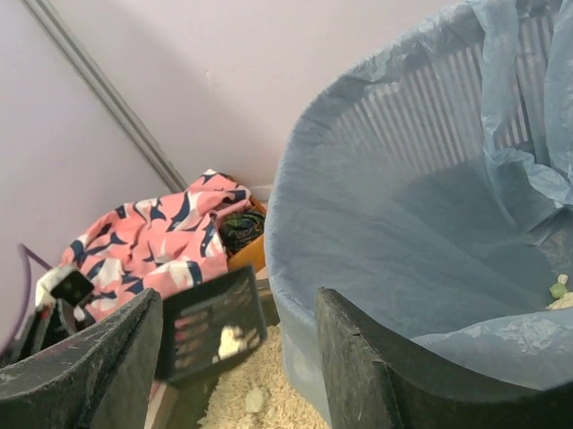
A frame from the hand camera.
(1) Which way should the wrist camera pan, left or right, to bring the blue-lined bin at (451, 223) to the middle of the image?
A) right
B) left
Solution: A)
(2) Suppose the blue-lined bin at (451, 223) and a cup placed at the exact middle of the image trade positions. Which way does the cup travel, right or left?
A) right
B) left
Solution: A)
